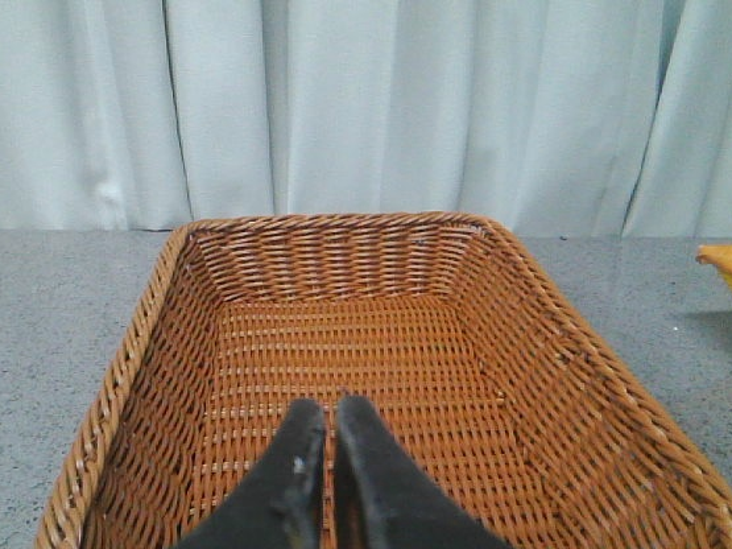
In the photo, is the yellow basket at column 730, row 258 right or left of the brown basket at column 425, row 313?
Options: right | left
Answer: right
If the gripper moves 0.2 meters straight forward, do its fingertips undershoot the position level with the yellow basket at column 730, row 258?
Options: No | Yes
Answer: Yes
